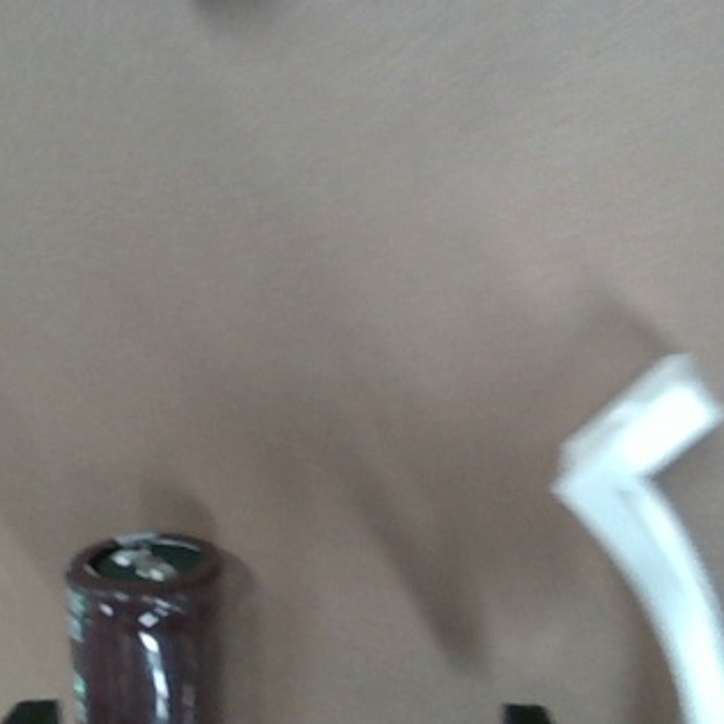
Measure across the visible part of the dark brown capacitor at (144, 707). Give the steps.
Physical size: about 2.8 cm
Endpoints: (75, 708), (220, 707)
Size in the image = sqrt((220 - 75)^2 + (708 - 707)^2) = 145 px
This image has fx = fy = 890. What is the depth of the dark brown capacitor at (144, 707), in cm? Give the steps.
Depth = focal length * physical size / size in the image = 890 * 2.8 / 145 = 17.2 cm
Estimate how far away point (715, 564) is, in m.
0.16
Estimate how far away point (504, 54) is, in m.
0.15
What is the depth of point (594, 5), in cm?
14.4
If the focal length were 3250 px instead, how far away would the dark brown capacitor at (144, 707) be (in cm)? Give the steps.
Depth = focal length * physical size / size in the image = 3250 * 2.8 / 145 = 62.8 cm
